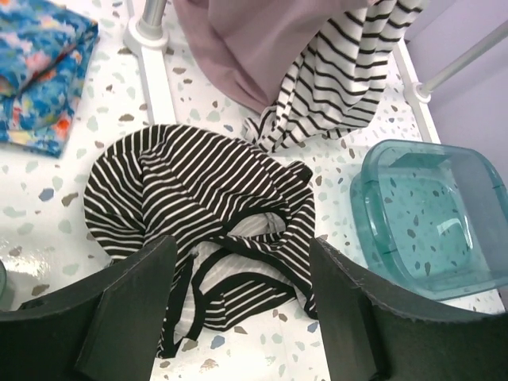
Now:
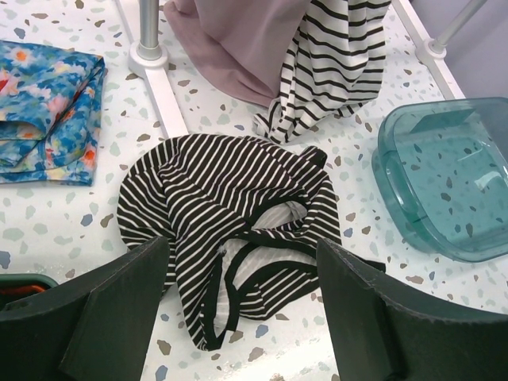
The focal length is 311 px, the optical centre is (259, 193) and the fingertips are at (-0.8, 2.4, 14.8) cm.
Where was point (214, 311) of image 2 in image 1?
[178, 317]
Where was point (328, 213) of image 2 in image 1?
[305, 231]
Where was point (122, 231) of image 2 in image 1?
[87, 214]
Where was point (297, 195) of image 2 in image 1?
[278, 208]
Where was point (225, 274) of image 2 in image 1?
[192, 277]
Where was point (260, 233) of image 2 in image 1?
[236, 240]
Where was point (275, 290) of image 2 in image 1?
[238, 301]
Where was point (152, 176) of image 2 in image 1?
[131, 161]
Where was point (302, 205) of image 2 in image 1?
[281, 218]
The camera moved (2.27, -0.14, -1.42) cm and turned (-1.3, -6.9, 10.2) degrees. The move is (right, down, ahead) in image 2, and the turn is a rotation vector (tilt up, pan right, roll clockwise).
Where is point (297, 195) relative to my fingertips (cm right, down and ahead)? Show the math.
Match in image 1: (278, 208)
Lens distortion: small
Corrected for the turn = (278, 208) rotated by (1.3, 6.9, -10.2) degrees = (318, 194)
Disparity in x = 318 − 297 = 21 px
Pixels from centre = 318 − 259 = 59 px
Depth = (focal length × move right − pixels from centre × move ahead) ÷ disparity = (311 × 2.27 − 59 × (-1.42)) ÷ 21 = (705.97 − (-83.78)) ÷ 21 = 789.75 ÷ 21 = 37.6 cm
Right of the camera = (x − centre x) × depth ÷ focal length = (297 − 259) × 37.6 ÷ 311 = 4.6 cm
Down from the camera = (y − centre y) × depth ÷ focal length = (195 − 193) × 37.6 ÷ 311 = 0.2 cm
From the fingertips = (right, down, depth) − fingertips = (4.6, 0.2, 37.6) − (-0.8, 2.4, 14.8) = (5.4, -2.2, 22.8) cm
Between the fingers? no
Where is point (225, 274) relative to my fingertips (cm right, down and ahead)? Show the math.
Match in image 1: (192, 277)
Lens distortion: small
Corrected for the turn = (192, 277) rotated by (1.3, 6.9, -10.2) degrees = (245, 275)
Disparity in x = 245 − 225 = 20 px
Pixels from centre = 245 − 259 = -14 px
Depth = (focal length × move right − pixels from centre × move ahead) ÷ disparity = (311 × 2.27 − (-14) × (-1.42)) ÷ 20 = (705.97 − 19.88) ÷ 20 = 686.09 ÷ 20 = 34.3 cm
Right of the camera = (x − centre x) × depth ÷ focal length = (225 − 259) × 34.3 ÷ 311 = -3.7 cm
Down from the camera = (y − centre y) × depth ÷ focal length = (274 − 193) × 34.3 ÷ 311 = 8.9 cm
From the fingertips = (right, down, depth) − fingertips = (-3.7, 8.9, 34.3) − (-0.8, 2.4, 14.8) = (-2.9, 6.5, 19.5) cm
Between the fingers? no
